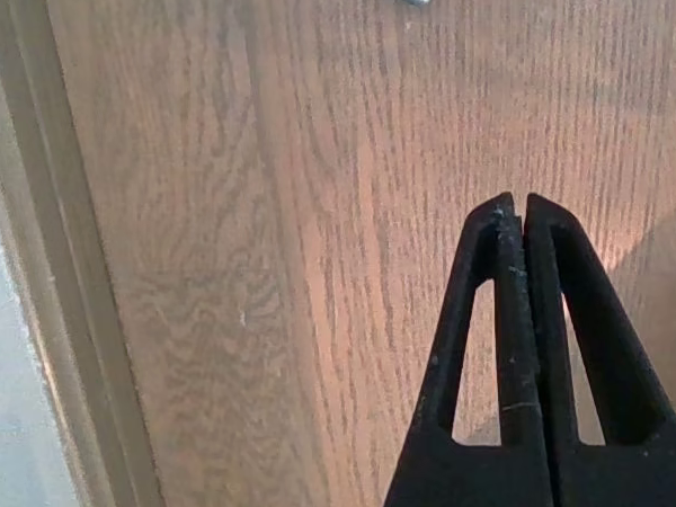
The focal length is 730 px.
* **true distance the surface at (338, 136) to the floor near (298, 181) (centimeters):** 4.0
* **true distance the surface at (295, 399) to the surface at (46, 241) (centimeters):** 19.9
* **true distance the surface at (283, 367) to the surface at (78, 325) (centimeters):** 13.7
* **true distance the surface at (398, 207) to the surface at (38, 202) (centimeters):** 21.0
